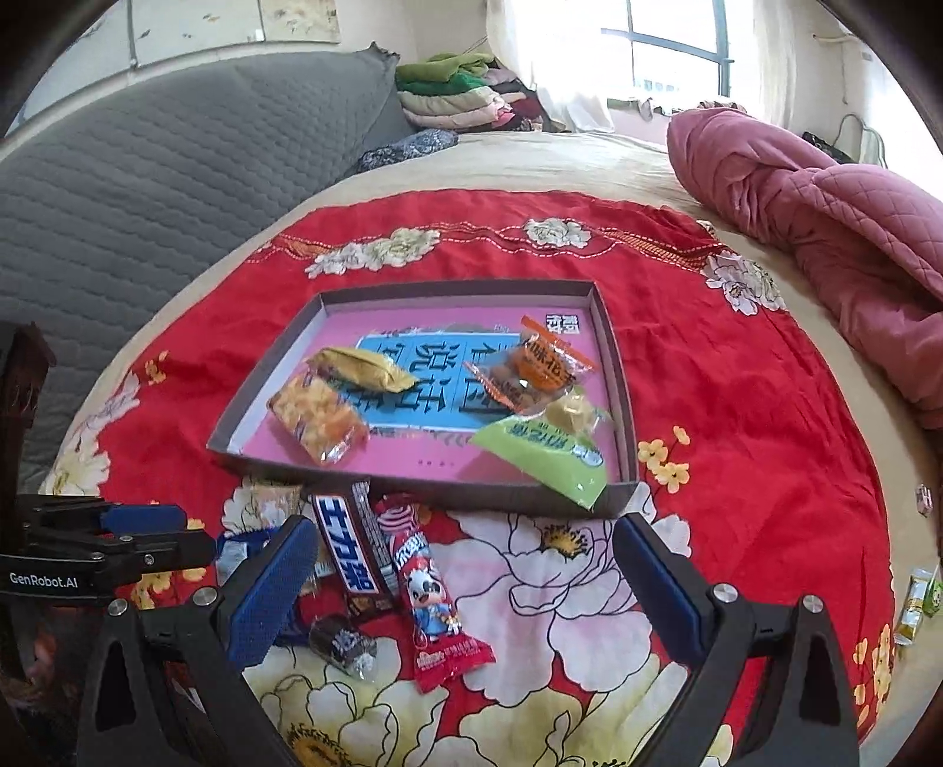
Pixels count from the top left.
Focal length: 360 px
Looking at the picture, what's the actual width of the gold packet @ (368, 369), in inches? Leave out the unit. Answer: 1.1
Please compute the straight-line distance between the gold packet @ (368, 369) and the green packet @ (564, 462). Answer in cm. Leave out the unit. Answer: 16.7
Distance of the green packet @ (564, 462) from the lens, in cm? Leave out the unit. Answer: 18.4
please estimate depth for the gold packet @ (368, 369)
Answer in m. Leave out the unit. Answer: 0.273
